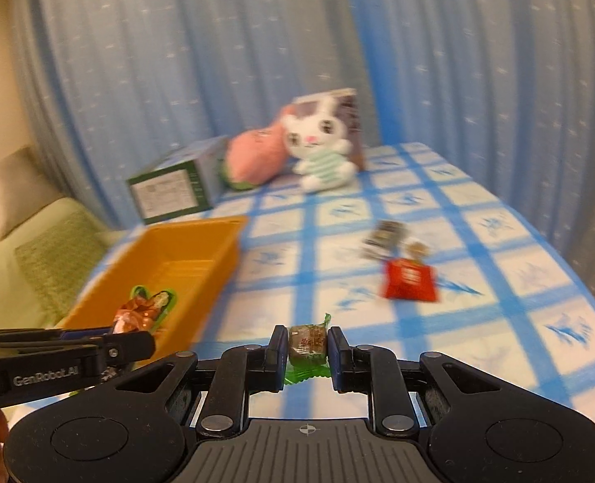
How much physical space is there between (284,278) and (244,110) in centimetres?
70.0

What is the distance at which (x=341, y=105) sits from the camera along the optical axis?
612 millimetres

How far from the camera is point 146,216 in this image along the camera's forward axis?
71.6 centimetres

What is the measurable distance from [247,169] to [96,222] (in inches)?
44.13

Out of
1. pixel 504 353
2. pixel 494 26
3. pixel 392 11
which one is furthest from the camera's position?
pixel 392 11

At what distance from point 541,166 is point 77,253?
5.821 feet

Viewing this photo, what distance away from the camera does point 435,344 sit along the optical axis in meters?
0.271

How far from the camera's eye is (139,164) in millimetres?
1186

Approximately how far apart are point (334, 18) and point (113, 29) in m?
0.862

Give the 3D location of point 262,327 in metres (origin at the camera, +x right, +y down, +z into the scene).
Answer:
(-0.041, 0.101, 0.351)

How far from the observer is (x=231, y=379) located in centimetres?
7.4

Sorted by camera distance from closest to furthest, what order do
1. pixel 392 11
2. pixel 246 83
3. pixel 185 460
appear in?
pixel 185 460
pixel 392 11
pixel 246 83

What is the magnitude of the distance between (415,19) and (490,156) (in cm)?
44.1

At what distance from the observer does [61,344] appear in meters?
0.108

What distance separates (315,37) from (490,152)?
1.894 feet

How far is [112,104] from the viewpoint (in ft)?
3.413

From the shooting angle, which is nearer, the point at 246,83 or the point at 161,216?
the point at 161,216

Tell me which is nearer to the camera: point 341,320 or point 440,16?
point 341,320

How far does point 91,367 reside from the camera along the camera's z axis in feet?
0.375

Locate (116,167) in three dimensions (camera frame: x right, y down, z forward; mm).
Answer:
(-835, -354, 1228)

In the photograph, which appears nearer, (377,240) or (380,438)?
(380,438)

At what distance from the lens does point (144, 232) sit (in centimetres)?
51.2

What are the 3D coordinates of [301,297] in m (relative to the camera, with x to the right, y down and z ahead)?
(0.004, 0.070, 0.381)
